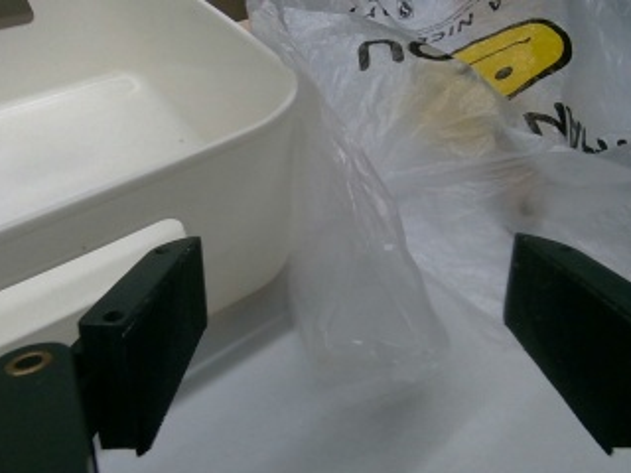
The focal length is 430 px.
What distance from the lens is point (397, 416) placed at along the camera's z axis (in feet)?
0.55

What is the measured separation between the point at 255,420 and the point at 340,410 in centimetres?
3.3

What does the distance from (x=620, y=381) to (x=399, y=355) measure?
117 millimetres

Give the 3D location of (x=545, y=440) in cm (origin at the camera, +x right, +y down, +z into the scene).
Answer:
(8.6, 7.6, 16.0)

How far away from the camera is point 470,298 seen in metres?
0.20

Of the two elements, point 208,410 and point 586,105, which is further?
point 586,105

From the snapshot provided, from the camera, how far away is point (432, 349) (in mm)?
185

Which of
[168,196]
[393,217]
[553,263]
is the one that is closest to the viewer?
[553,263]

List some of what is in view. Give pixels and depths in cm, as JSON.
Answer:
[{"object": "bag", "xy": [365, 296], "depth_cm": 20.3}]

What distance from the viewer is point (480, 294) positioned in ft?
0.67

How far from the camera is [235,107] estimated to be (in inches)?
8.94

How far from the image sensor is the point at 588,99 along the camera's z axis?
0.32m

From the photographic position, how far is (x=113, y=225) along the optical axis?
12.3 centimetres

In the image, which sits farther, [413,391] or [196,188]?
[413,391]

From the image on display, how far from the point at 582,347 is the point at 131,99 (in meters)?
0.34

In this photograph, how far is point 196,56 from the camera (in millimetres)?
246

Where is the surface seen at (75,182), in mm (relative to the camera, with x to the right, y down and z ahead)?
(-147, -33, 260)

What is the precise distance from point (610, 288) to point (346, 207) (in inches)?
6.69
